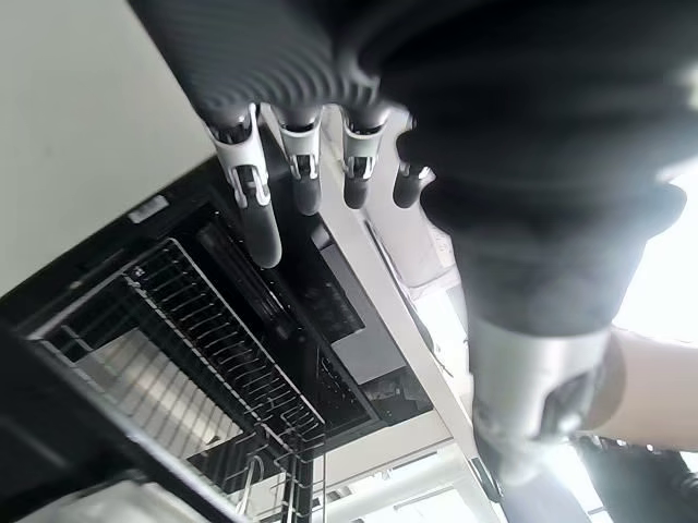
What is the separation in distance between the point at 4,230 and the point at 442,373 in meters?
0.703

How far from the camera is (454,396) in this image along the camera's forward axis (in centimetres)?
60.9

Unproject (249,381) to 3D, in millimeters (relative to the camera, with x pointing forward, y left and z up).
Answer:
(632, 200, -186)

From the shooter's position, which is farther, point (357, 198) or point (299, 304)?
point (299, 304)

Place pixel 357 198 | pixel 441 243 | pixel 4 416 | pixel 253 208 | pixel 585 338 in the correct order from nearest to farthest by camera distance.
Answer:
pixel 585 338
pixel 253 208
pixel 357 198
pixel 4 416
pixel 441 243

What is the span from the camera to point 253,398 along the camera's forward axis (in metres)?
0.645

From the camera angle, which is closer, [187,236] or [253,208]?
[253,208]

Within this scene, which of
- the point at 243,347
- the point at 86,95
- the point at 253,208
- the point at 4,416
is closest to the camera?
the point at 253,208

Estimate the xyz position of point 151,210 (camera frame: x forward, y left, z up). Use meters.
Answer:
(0.482, 0.291, 0.100)

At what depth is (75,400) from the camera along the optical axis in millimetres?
219

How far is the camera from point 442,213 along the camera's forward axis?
68mm

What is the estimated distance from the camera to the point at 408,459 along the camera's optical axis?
74.2 cm

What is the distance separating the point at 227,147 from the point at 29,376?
0.220m

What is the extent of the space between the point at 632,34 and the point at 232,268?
539 mm

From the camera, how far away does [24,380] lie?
212 mm

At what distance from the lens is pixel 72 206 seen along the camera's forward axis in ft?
1.564

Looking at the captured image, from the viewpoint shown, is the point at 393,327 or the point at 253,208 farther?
the point at 393,327

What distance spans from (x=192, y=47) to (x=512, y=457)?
141 mm

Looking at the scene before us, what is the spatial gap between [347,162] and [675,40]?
4.87 inches

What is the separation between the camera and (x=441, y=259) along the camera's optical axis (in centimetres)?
111.4

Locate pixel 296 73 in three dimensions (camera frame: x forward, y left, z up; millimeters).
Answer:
(62, 11, 38)

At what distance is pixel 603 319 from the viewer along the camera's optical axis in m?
0.073

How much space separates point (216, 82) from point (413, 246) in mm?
1049
